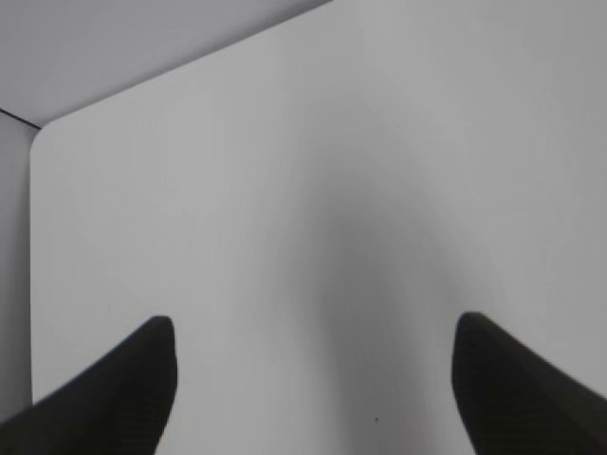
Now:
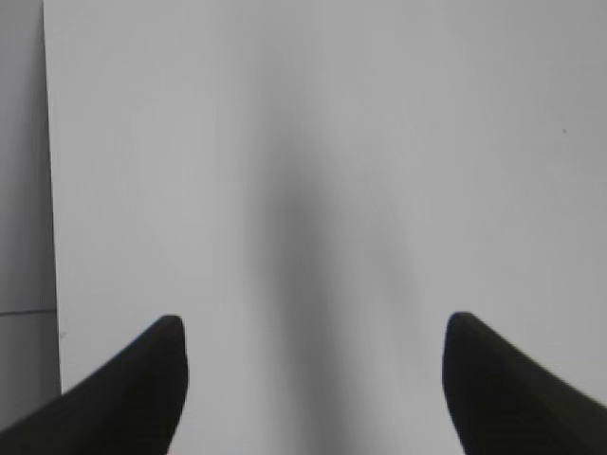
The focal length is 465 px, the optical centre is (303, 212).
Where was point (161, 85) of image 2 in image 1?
[165, 287]
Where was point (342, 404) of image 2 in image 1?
out of view
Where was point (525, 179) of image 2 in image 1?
out of view
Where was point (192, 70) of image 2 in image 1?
[203, 266]
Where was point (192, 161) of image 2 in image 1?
[206, 401]
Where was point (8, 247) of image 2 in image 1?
out of view
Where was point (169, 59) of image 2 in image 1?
[174, 250]
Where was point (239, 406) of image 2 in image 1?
out of view
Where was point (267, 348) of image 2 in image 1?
out of view
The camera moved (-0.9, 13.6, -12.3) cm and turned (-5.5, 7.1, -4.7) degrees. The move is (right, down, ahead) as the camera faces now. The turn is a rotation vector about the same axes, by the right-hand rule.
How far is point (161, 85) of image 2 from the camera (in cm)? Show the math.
Match in image 1: (165, 287)
Lens distortion: small
Corrected for the turn = (165, 287) rotated by (5.5, -7.1, 4.7) degrees = (97, 230)
Shift in y = 230 - 85 = 145 px
Pixels from centre = 230 - 212 = 18 px
Depth = (focal length * move down - pixels from centre * move ahead) / shift = (465 * 13.6 - 18 * (-12.3)) / 145 = (6324 - (-221.4)) / 145 = 6545.4 / 145 = 45.1 cm
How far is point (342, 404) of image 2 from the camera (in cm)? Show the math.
Match in image 1: out of view, so can't triangulate
Estimated depth ~ 37.3 cm
